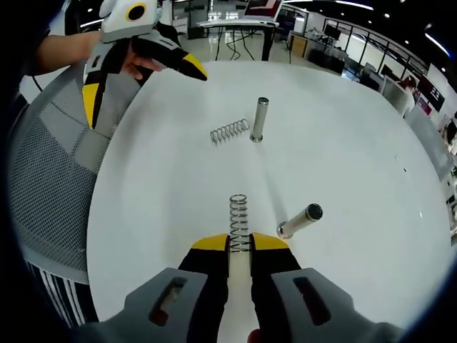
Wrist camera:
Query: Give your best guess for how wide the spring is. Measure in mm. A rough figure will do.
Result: about 16 mm
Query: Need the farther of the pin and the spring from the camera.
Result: the spring
